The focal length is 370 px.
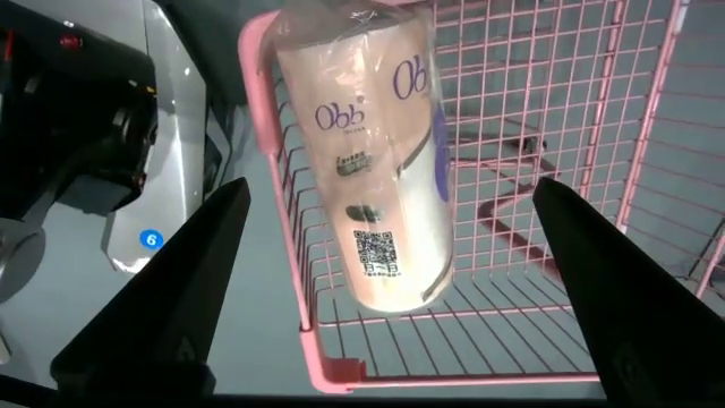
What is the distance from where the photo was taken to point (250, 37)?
210 millimetres

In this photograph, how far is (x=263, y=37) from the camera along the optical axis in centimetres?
20.7

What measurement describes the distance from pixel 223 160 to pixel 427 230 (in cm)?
70.6

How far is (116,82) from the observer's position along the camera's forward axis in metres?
0.665

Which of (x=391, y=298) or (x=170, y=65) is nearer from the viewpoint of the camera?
(x=391, y=298)

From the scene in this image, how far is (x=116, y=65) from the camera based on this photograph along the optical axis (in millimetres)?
670

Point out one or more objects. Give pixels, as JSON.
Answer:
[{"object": "roll pack", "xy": [363, 135]}]

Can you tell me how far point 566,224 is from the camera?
10.9 cm

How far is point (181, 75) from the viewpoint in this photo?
27.82 inches

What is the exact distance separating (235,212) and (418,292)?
150 mm

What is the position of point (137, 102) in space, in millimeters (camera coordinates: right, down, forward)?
(-403, -181, 683)

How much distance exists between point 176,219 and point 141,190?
0.323 ft

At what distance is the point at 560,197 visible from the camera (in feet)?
0.379

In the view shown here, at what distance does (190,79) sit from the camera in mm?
713

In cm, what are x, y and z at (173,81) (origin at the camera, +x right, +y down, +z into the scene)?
(-34.9, -22.8, 70.7)

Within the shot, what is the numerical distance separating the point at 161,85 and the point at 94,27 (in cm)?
13.1
